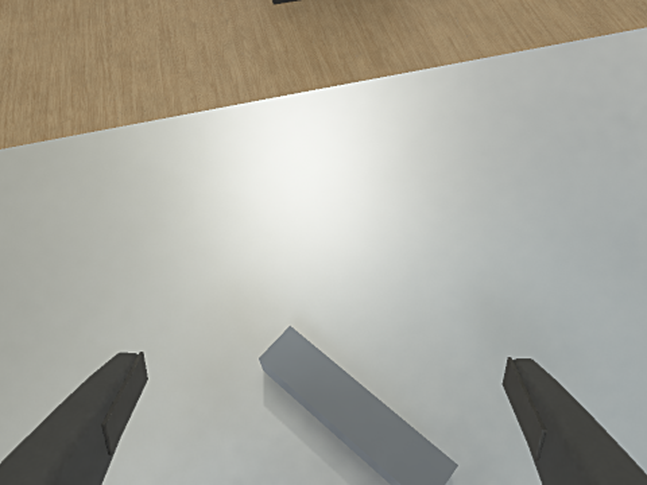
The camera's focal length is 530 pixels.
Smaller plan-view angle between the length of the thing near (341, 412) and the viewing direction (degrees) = 47
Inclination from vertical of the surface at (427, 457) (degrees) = 90
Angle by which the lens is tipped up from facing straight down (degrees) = 31
